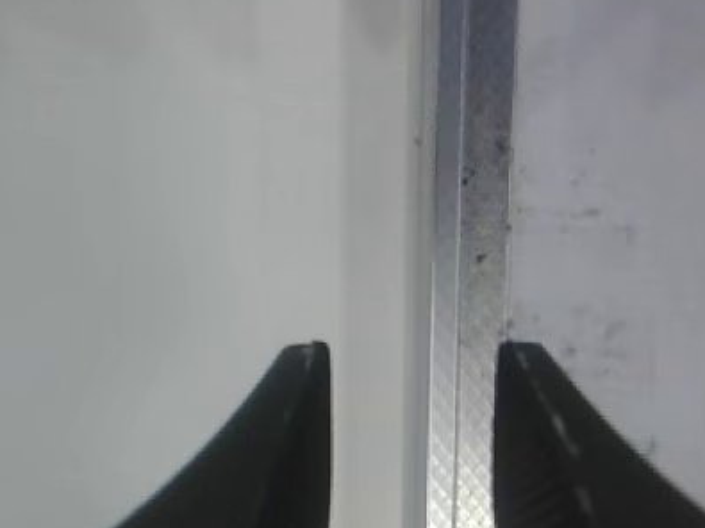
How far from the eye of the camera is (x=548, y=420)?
0.095m

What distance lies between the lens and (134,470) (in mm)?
194

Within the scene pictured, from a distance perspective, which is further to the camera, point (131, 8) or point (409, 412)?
point (409, 412)

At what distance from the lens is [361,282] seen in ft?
0.610

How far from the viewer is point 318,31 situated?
0.557 ft

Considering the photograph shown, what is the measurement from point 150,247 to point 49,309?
0.024m

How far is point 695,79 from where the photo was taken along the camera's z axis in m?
0.177

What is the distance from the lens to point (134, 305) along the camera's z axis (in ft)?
0.603

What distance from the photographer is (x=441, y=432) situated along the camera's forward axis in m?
0.197

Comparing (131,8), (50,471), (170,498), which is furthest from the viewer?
(50,471)

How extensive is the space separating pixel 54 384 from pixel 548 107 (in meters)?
0.116

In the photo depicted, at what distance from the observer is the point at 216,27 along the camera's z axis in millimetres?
168

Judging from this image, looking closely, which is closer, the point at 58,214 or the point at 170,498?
the point at 170,498

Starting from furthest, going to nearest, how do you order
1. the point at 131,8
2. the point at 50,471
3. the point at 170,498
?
the point at 50,471 → the point at 131,8 → the point at 170,498

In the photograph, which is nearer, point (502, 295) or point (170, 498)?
point (170, 498)

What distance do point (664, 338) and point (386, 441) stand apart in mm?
65

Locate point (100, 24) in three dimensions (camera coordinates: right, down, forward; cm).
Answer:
(-4.8, -4.6, 16.7)

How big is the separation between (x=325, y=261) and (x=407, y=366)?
30 millimetres

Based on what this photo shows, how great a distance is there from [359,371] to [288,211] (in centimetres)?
3.9

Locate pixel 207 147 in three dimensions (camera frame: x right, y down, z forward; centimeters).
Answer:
(-2.9, -2.3, 17.5)

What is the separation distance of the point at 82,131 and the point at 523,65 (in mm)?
88

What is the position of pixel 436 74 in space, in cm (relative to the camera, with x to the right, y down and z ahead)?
(1.7, -3.8, 17.4)

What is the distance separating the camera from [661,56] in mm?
175
